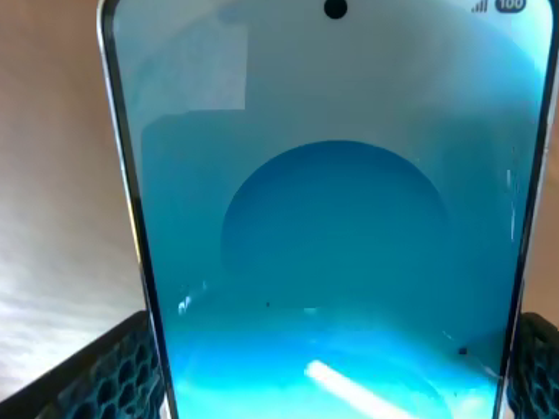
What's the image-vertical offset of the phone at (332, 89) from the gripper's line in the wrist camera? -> 5.2 cm up
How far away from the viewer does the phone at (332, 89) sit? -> 7.3 cm
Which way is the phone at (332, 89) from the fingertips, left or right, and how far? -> 0.1 cm right
